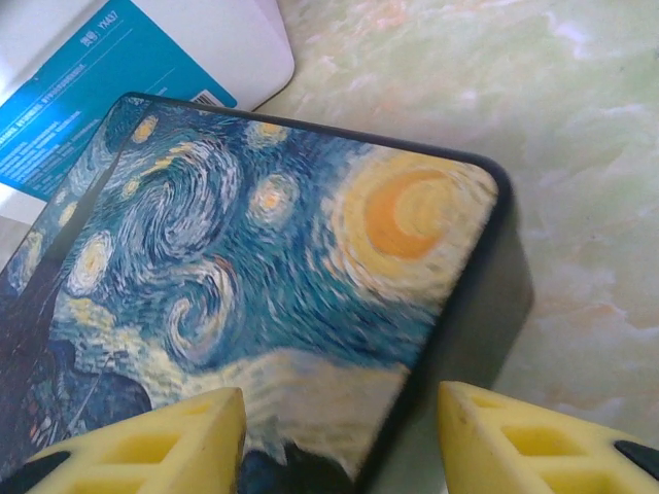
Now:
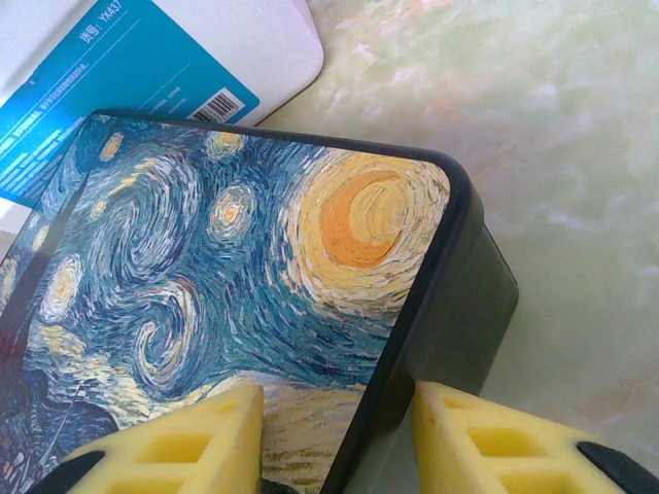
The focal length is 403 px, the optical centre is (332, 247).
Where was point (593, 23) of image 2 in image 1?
[506, 43]
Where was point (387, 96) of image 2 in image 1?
[346, 100]
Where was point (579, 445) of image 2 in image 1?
on the gripper
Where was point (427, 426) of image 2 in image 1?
on the gripper
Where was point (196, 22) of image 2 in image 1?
[181, 32]
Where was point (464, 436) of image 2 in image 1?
on the gripper
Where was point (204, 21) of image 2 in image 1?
[188, 31]
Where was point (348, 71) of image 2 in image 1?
[315, 79]
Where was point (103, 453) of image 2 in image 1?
on the gripper
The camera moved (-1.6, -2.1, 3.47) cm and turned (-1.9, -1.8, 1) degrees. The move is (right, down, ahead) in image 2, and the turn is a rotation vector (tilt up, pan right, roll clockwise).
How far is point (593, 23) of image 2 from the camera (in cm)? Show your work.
In image 1: (506, 43)
Lens distortion: small
With the camera's turn undone = (506, 43) rotated by (1.9, 1.8, -1) degrees = (521, 20)
Parallax in x = 521 − 593 = -72 px
Pixels from centre = 521 − 332 = 189 px
Depth = (focal length × move right − pixels from centre × move ahead) / parallax = (403 × (-1.6) − 189 × 3.47) / (-72) = (-644.8 − 655.83) / (-72) = -1300.63 / (-72) = 18.1 cm
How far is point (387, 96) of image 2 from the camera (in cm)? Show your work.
In image 1: (346, 100)
Lens distortion: small
With the camera's turn undone = (346, 100) rotated by (1.9, 1.8, -1) degrees = (356, 84)
Parallax in x = 356 − 387 = -31 px
Pixels from centre = 356 − 332 = 24 px
Depth = (focal length × move right − pixels from centre × move ahead) / parallax = (403 × (-1.6) − 24 × 3.47) / (-31) = (-644.8 − 83.28) / (-31) = -728.08 / (-31) = 23.5 cm
